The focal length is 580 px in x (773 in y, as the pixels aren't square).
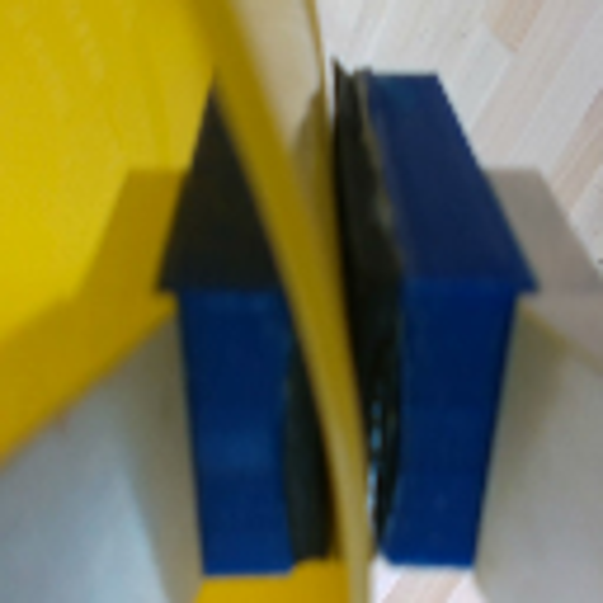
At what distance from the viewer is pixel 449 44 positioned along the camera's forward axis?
0.345 meters

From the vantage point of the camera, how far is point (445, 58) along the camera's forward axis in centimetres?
34.8

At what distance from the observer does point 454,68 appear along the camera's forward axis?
13.70 inches

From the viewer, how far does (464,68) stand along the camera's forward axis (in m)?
0.347

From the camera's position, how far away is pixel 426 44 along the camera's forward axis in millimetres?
348
